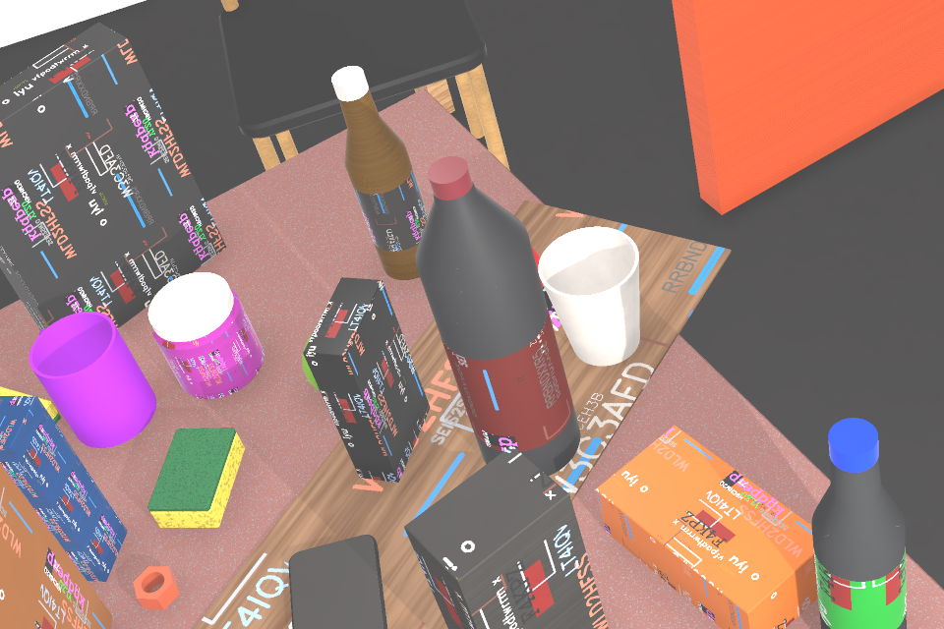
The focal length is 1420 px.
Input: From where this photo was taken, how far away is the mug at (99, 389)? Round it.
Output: 4 feet
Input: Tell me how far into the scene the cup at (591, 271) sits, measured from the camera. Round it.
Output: 4 feet
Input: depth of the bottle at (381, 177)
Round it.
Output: 4 feet
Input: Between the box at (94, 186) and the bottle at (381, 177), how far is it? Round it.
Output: 1 foot
